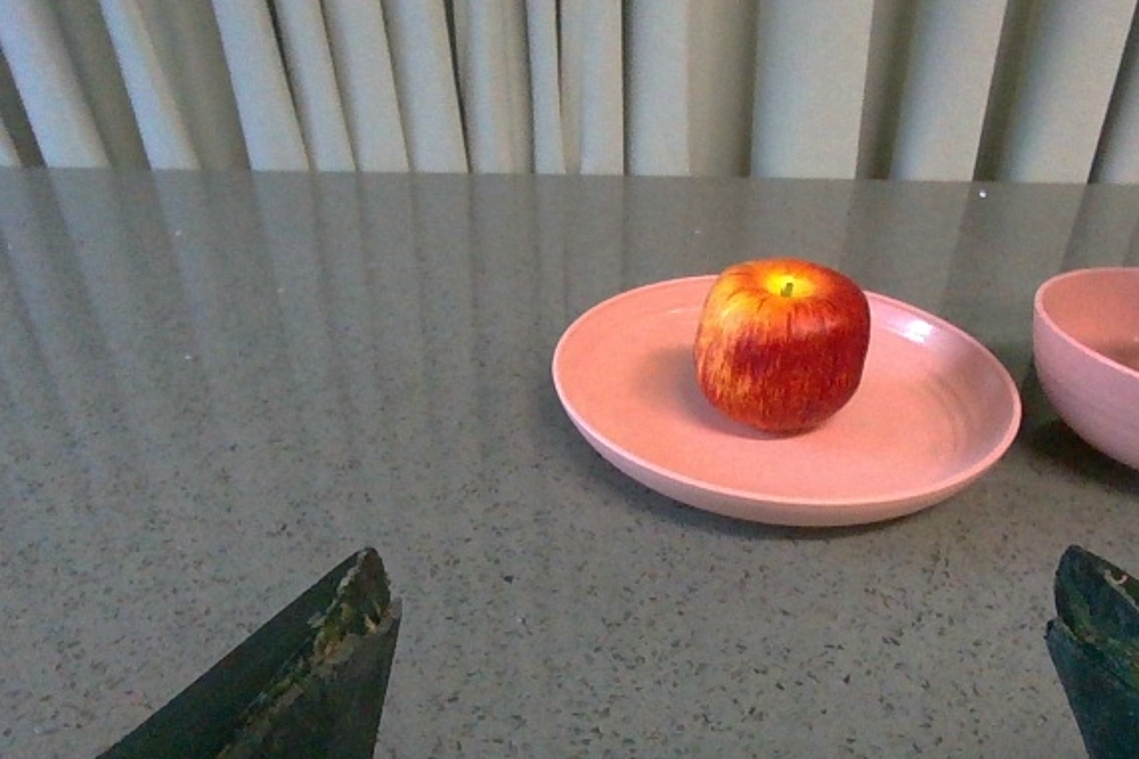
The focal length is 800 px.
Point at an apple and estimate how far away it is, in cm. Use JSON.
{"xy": [785, 321], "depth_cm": 29.9}
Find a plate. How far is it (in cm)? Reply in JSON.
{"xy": [930, 419], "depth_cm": 34.2}
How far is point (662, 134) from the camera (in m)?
0.701
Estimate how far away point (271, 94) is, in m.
0.672
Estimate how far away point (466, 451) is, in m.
0.331
